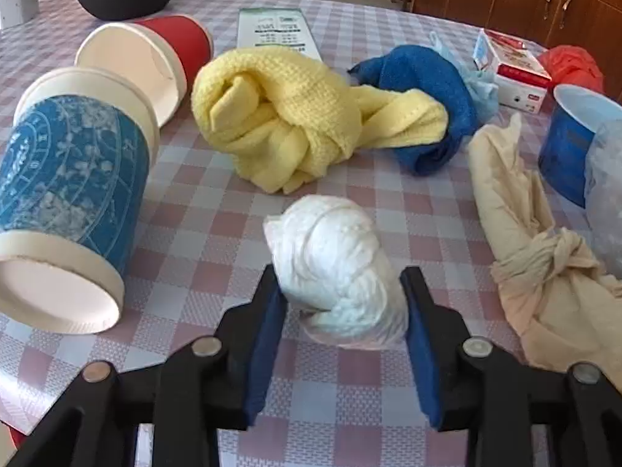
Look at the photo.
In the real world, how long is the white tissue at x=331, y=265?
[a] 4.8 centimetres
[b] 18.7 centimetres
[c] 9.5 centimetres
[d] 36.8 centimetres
[a]
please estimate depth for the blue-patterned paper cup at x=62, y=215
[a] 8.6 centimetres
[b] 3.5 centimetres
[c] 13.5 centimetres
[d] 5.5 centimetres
[a]
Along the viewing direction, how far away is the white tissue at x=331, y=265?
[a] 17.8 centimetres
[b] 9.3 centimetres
[b]
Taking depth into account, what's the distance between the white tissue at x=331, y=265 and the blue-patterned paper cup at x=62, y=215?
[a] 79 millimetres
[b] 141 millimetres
[a]
